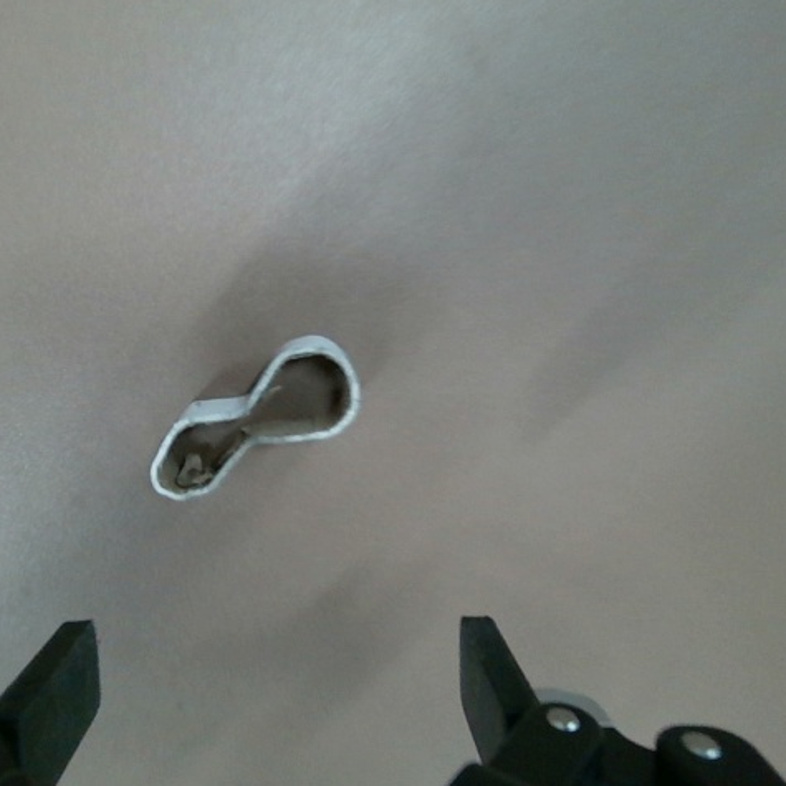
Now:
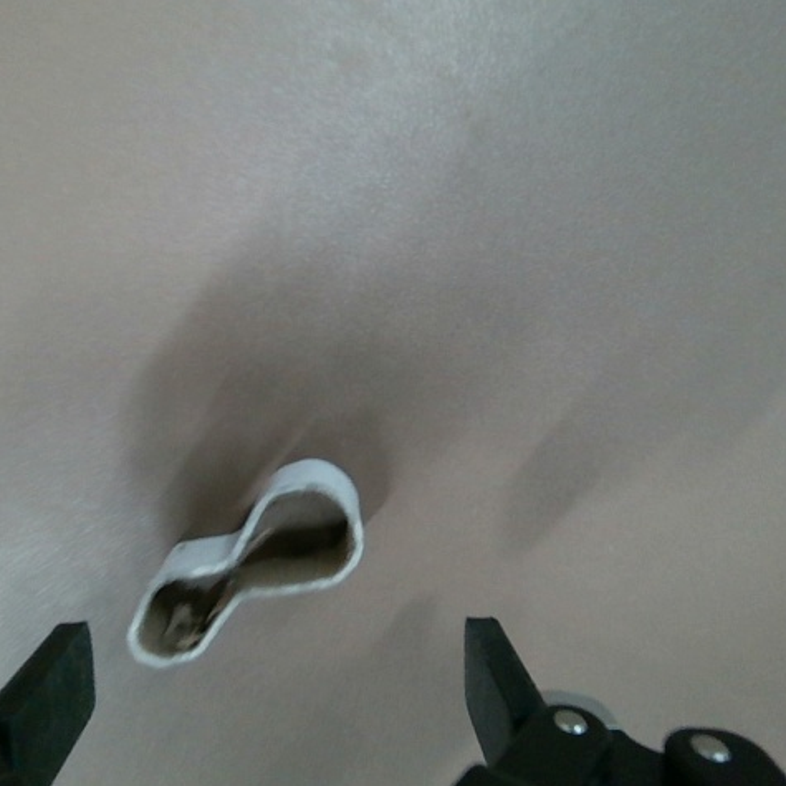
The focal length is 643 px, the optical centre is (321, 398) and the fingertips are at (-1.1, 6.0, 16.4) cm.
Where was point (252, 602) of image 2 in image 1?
[260, 446]
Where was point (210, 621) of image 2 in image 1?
[223, 462]
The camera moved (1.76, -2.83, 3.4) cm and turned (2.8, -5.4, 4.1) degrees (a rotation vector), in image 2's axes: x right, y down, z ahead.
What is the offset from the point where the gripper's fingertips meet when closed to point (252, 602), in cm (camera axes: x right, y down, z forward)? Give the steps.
Same point in image 1: (260, 446)
Lens distortion: small
With the camera's turn undone = (260, 446) rotated by (-2.8, 5.4, -4.1) degrees = (325, 480)
Shift in y = 480 - 602 = -122 px
Pixels from centre = 480 - 398 = 82 px
Depth = (focal length * move down - pixels from centre * move ahead) / shift = (643 * (-2.83) - 82 * 3.4) / (-122) = (-1819.69 - 278.8) / (-122) = -2098.49 / (-122) = 17.2 cm
Right of the camera = (x - centre x) * depth / focal length = (252 - 321) * 17.2 / 643 = -1.8 cm
Down from the camera = (y - centre y) * depth / focal length = (602 - 398) * 17.2 / 643 = 5.5 cm
Offset = (right, down, depth) - fingertips = (-1.8, 5.5, 17.2) - (-1.1, 6.0, 16.4) = (-0.7, -0.5, 0.8) cm
Between the fingers? maybe
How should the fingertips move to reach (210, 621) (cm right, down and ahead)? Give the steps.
Same point in image 1: (223, 462)
Lens distortion: small
With the camera's turn undone = (223, 462) rotated by (-2.8, 5.4, -4.1) degrees = (290, 498)
Shift in y = 498 - 621 = -123 px
Pixels from centre = 498 - 398 = 100 px
Depth = (focal length * move down - pixels from centre * move ahead) / shift = (643 * (-2.83) - 100 * 3.4) / (-123) = (-1819.69 - 340) / (-123) = -2159.69 / (-123) = 17.6 cm
Right of the camera = (x - centre x) * depth / focal length = (210 - 321) * 17.6 / 643 = -3.0 cm
Down from the camera = (y - centre y) * depth / focal length = (621 - 398) * 17.6 / 643 = 6.1 cm
Offset = (right, down, depth) - fingertips = (-3.0, 6.1, 17.6) - (-1.1, 6.0, 16.4) = (-1.9, 0.1, 1.2) cm
Between the fingers? maybe
